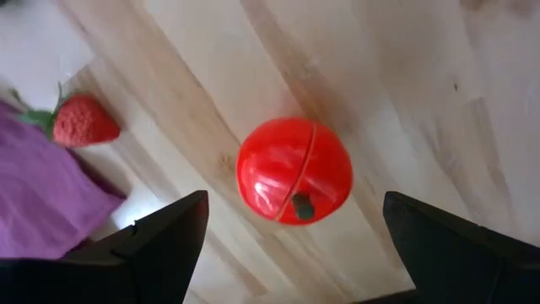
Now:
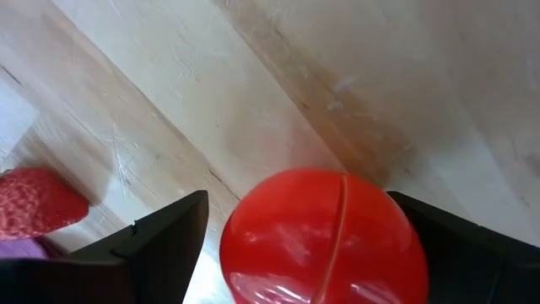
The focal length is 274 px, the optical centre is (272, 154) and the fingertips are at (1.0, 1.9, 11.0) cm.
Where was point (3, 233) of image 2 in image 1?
[67, 138]
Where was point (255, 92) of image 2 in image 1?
[255, 62]
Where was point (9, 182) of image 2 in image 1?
[74, 104]
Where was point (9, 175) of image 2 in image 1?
[74, 97]
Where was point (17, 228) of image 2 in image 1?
[77, 135]
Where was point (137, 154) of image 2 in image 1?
[164, 94]
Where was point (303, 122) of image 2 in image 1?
[283, 84]
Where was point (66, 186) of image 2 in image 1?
[106, 113]
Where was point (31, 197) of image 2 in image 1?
[87, 116]
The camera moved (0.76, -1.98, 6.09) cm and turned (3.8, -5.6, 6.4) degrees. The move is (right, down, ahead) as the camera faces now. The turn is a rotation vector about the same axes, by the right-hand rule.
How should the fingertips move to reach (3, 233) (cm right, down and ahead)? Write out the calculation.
Match in image 1: (67, 138)
Lens distortion: small
Without the rotation = (67, 138) rotated by (-3.8, 5.6, -6.4) degrees = (106, 177)
Disparity in x = 106 - 3 = 103 px
Pixels from centre = 106 - 272 = -166 px
Depth = (focal length × move right - pixels from centre × move ahead) / disparity = (274 × 0.76 - (-166) × 6.09) / 103 = (208.24 - (-1010.94)) / 103 = 1219.18 / 103 = 11.8 cm
Right of the camera = (x - centre x) × depth / focal length = (3 - 272) × 11.8 / 274 = -11.6 cm
Down from the camera = (y - centre y) × depth / focal length = (233 - 154) × 11.8 / 274 = 3.4 cm
From the fingertips = (right, down, depth) - fingertips = (-11.6, 3.4, 11.8) - (1.0, 1.9, 11.0) = (-12.6, 1.5, 0.8) cm
Between the fingers? no
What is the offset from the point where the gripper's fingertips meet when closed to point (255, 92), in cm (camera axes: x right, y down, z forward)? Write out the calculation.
Match in image 1: (255, 62)
Lens distortion: small
Without the rotation = (255, 62) rotated by (-3.8, 5.6, -6.4) degrees = (273, 83)
Disparity in x = 273 - 255 = 18 px
Pixels from centre = 273 - 272 = 1 px
Depth = (focal length × move right - pixels from centre × move ahead) / disparity = (274 × 0.76 - 1 × 6.09) / 18 = (208.24 - 6.09) / 18 = 202.15 / 18 = 11.2 cm
Right of the camera = (x - centre x) × depth / focal length = (255 - 272) × 11.2 / 274 = -0.7 cm
Down from the camera = (y - centre y) × depth / focal length = (92 - 154) × 11.2 / 274 = -2.5 cm
From the fingertips = (right, down, depth) - fingertips = (-0.7, -2.5, 11.2) - (1.0, 1.9, 11.0) = (-1.7, -4.4, 0.2) cm
Between the fingers? no
